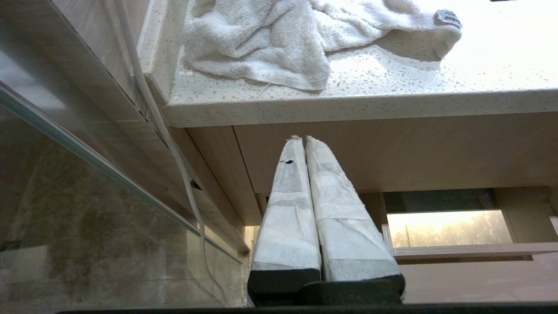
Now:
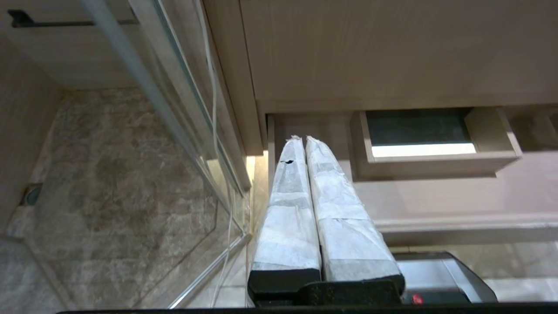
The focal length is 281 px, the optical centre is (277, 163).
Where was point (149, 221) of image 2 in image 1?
[139, 290]
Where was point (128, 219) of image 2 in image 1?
[115, 286]
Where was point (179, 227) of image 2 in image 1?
[172, 297]
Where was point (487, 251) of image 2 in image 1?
out of view
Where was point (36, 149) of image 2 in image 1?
[14, 201]
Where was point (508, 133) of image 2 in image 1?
[551, 218]
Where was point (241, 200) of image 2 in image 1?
[239, 267]
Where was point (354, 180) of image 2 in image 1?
hidden
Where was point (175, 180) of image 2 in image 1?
[168, 239]
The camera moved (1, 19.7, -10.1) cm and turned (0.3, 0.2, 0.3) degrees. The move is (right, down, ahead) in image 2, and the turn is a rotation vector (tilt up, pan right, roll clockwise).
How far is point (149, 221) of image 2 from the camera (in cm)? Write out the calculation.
Same point in image 1: (139, 290)
Lens distortion: small
With the camera's turn undone = (139, 290) rotated by (-0.3, -0.2, -0.3) degrees = (138, 293)
Shift in y = 293 - 221 = 72 px
Pixels from centre = 293 - 163 = 130 px
Depth = (focal length * move down - pixels from centre * move ahead) / shift = (281 * 19.7 - 130 * (-10.1)) / 72 = (5535.7 - (-1313)) / 72 = 6848.7 / 72 = 95.1 cm
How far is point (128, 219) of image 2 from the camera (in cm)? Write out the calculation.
Same point in image 1: (115, 286)
Lens distortion: small
With the camera's turn undone = (115, 286) rotated by (-0.3, -0.2, -0.3) degrees = (114, 289)
Shift in y = 289 - 219 = 70 px
Pixels from centre = 289 - 163 = 126 px
Depth = (focal length * move down - pixels from centre * move ahead) / shift = (281 * 19.7 - 126 * (-10.1)) / 70 = (5535.7 - (-1272.6)) / 70 = 6808.3 / 70 = 97.3 cm
